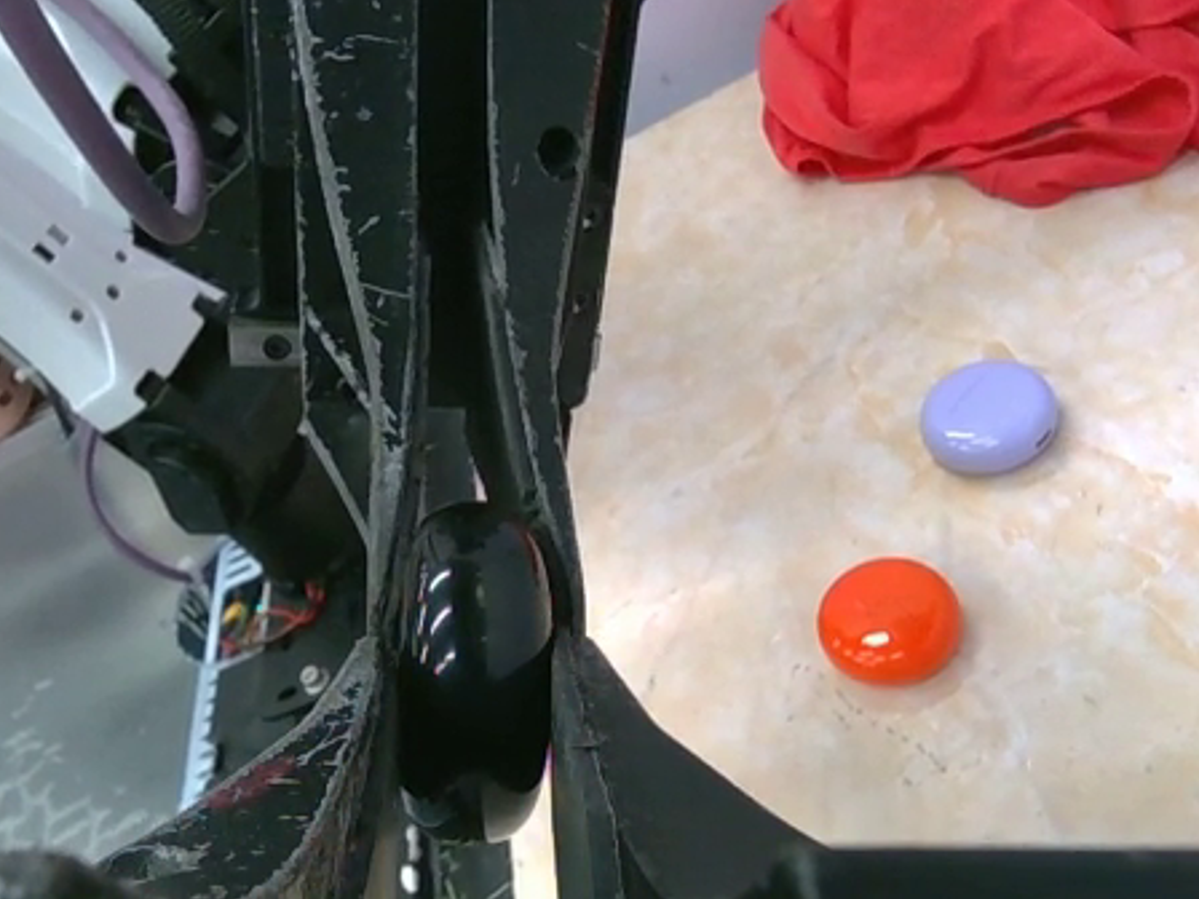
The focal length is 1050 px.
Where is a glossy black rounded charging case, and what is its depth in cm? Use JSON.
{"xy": [475, 630], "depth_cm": 13.1}
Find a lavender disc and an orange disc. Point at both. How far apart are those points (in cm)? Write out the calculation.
Lavender disc: at (988, 416), depth ≈ 39.5 cm
Orange disc: at (887, 619), depth ≈ 36.4 cm
Difference in the image plane ≈ 8.9 cm
Depth difference = 39.5 - 36.4 = 3.1 cm
Distance = √(difference in the image plane² + depth difference²) = √(8.9² + 3.1²) = 9.4 cm
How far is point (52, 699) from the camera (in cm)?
60.3
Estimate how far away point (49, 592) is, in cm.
67.7
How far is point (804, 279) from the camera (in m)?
0.522
